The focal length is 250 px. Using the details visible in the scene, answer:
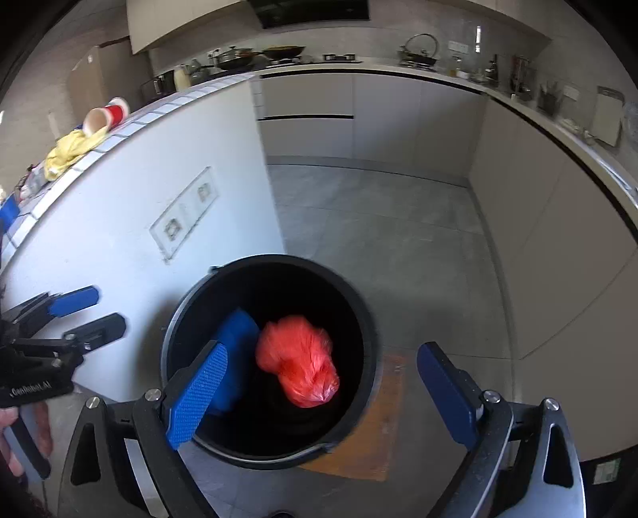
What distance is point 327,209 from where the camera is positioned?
55.29 inches

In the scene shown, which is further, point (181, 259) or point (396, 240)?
point (396, 240)

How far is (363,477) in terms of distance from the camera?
1.017 ft

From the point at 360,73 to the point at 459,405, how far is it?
5.382ft

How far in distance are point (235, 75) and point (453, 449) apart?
4.240 ft

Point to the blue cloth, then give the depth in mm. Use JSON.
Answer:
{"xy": [235, 331], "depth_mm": 321}

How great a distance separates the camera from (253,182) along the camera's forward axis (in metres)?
0.602

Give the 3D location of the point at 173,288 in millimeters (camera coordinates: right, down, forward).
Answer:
(-266, 24, 382)

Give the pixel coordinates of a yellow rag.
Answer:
(74, 150)

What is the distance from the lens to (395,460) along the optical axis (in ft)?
2.034

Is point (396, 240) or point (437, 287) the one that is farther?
point (396, 240)

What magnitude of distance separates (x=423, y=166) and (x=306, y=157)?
0.872 m

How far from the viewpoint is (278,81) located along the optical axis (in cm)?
122.1

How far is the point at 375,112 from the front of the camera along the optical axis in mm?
1299

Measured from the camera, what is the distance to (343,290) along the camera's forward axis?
260 millimetres

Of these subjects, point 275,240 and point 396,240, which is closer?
point 275,240

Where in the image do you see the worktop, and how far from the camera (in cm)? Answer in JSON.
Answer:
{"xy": [168, 108], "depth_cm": 25.5}

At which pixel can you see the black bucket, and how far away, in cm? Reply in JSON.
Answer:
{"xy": [369, 383], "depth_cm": 19.9}

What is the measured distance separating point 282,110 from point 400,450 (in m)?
1.972

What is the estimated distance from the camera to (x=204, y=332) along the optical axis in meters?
0.296

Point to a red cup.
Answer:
(106,118)

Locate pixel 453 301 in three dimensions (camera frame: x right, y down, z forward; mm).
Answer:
(591, 118, 980)
